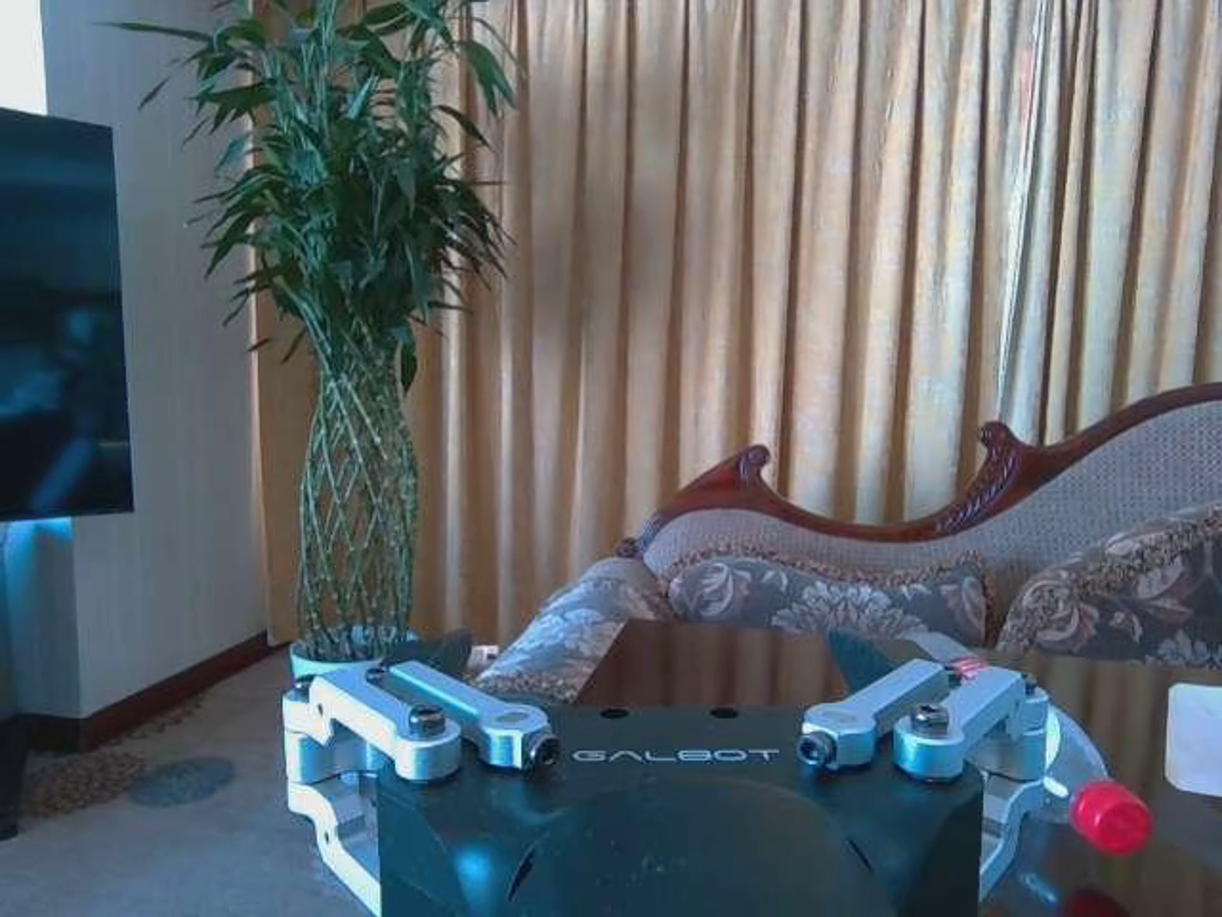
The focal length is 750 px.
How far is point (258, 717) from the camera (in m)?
2.302
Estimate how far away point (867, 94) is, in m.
2.232
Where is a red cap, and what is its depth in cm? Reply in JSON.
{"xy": [1110, 816], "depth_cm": 37.1}
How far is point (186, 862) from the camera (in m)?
1.628
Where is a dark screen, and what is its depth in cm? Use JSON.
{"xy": [56, 314], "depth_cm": 175.1}
